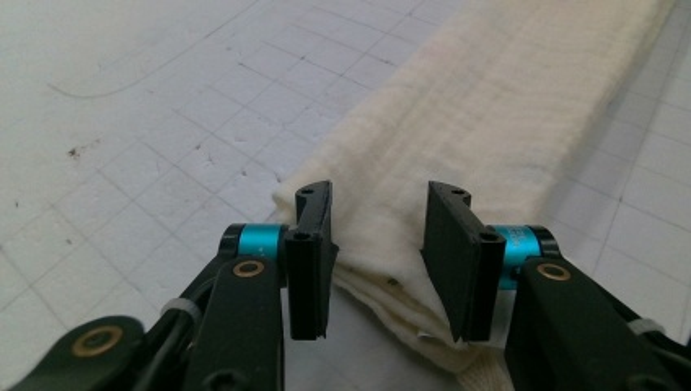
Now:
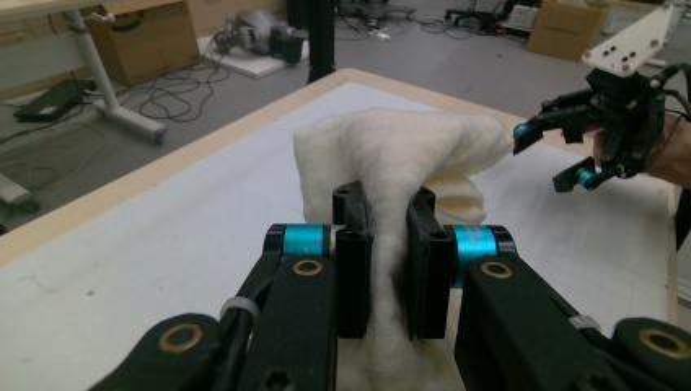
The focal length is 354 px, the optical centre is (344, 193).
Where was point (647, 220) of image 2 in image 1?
out of view
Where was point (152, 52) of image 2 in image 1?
out of view
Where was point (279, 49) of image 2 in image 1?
out of view
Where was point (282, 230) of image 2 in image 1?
on the gripper
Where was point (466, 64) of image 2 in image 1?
out of view
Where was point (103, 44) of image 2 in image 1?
out of view
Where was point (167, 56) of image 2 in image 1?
out of view
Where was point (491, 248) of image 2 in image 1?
on the gripper
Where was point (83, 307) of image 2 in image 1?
out of view
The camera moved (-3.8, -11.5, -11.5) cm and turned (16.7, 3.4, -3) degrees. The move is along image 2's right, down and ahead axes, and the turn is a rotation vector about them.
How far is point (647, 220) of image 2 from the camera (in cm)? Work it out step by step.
Match in image 1: out of view, so can't triangulate
Depth by eye ≈ 40.0 cm
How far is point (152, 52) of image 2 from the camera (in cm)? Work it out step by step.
Match in image 1: out of view, so can't triangulate
Depth by eye ≈ 209.2 cm
